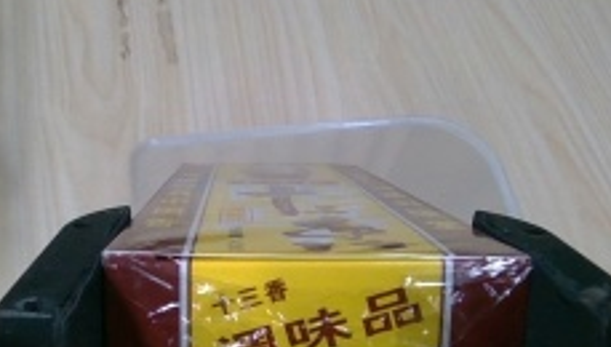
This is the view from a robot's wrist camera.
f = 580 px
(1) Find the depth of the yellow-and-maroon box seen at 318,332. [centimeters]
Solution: 7.8 cm.
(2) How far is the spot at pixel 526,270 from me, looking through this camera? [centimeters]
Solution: 8.1 cm.
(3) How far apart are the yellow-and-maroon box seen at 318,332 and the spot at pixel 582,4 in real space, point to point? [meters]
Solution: 0.383 m.
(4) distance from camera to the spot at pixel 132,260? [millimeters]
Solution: 75 mm.
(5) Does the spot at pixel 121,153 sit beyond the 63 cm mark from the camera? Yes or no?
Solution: No.
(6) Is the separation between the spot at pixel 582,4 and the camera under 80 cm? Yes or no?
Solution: Yes.
